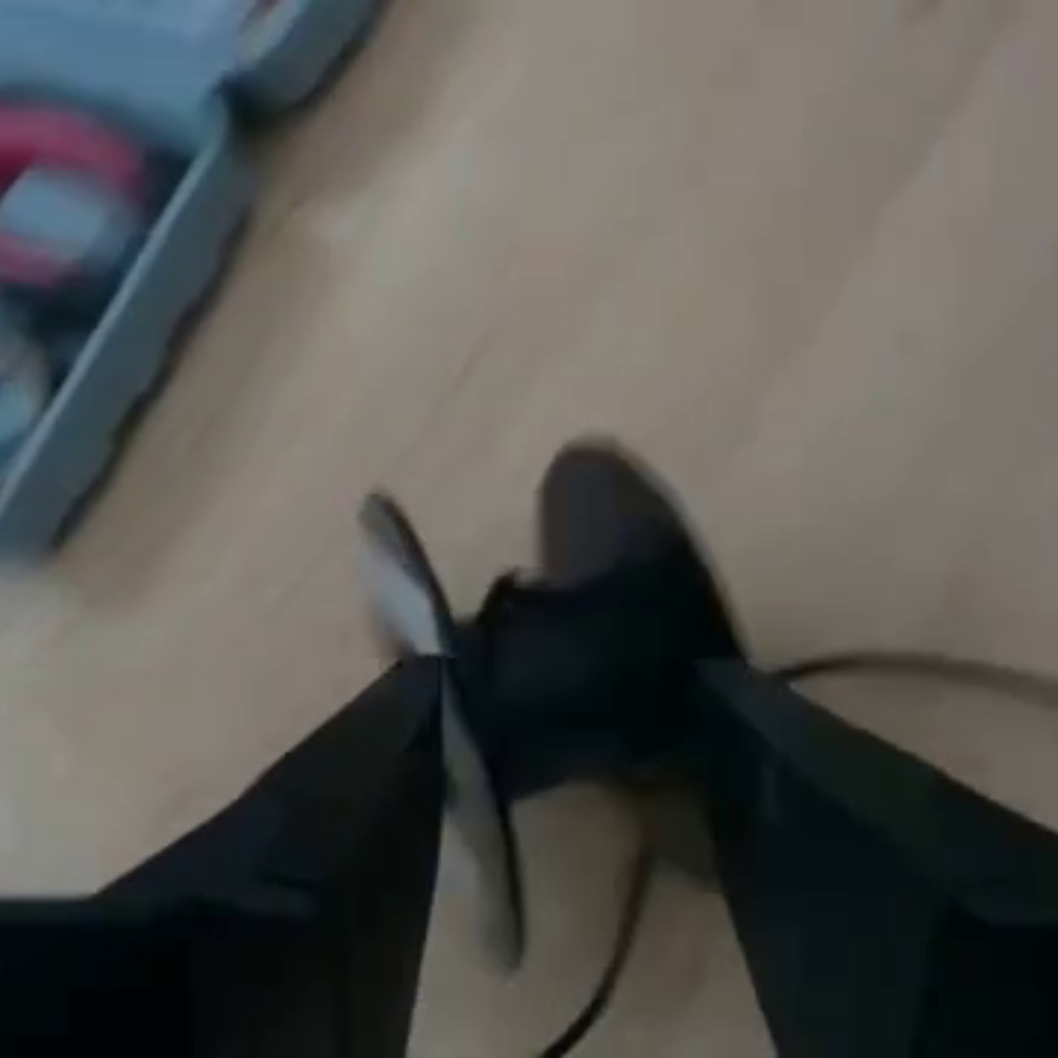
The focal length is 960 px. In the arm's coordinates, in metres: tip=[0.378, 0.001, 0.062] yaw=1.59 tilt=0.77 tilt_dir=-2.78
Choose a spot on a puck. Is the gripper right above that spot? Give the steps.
Puck: pixel (627, 574)
Going straight down, the gripper lands at: (600, 729)
Offset right in the picture ≈ 0.005 m
Offset up in the picture ≈ 0.021 m
Picture right, in the arm's axes = (cos(yaw), sin(yaw)) = (cos(1.59), sin(1.59)) = (-0.019, 1.000)
Picture up, in the arm's axes = (-sin(yaw), cos(yaw)) = (-1.000, -0.019)
Move = offset right × picture right + offset up × picture up = 0.005 × (-0.019, 1.000) + 0.021 × (-1.000, -0.019) = (-0.021, 0.005) m
Target = tip + move = (0.378, 0.001) + (-0.021, 0.005) = (0.357, 0.006) m
Length of the move = √((-0.021)² + 0.005²) = 0.022 m
Lined up (within 0.02 m)? 0.022 ≥ 0.02, so no
